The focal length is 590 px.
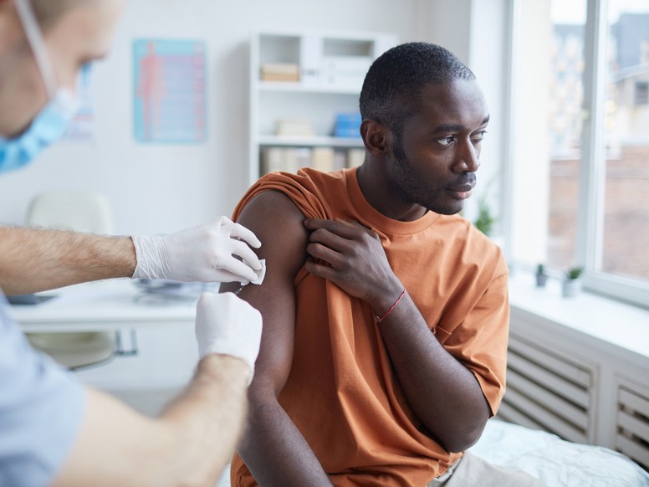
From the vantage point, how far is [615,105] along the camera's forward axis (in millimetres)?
2463

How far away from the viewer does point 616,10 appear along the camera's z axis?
244 centimetres

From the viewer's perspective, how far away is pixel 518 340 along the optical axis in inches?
93.5

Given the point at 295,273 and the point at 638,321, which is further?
the point at 638,321

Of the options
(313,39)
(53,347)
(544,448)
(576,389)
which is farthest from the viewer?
(313,39)

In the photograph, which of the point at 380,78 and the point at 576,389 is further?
the point at 576,389

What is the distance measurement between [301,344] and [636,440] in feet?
4.12

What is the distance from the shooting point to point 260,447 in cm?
105

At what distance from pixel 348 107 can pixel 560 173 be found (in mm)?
1663

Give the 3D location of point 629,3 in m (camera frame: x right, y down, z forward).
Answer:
(1.24, -0.98, 2.36)

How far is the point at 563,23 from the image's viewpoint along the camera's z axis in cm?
282

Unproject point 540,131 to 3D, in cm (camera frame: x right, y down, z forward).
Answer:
(117, -60, 313)

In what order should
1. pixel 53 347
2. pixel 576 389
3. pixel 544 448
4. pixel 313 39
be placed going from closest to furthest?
pixel 544 448, pixel 576 389, pixel 53 347, pixel 313 39

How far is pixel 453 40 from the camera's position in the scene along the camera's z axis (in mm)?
3526

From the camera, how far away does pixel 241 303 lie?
957mm

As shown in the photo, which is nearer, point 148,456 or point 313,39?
point 148,456

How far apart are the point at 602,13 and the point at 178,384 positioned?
122 inches

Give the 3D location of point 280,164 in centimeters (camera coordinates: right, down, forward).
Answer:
(-27, -49, 366)

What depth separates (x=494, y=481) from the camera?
1286mm

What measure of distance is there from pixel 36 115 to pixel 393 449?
90 cm

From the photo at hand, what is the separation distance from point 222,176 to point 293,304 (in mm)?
2867

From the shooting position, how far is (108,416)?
1.96 feet

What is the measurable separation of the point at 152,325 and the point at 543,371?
4.94ft
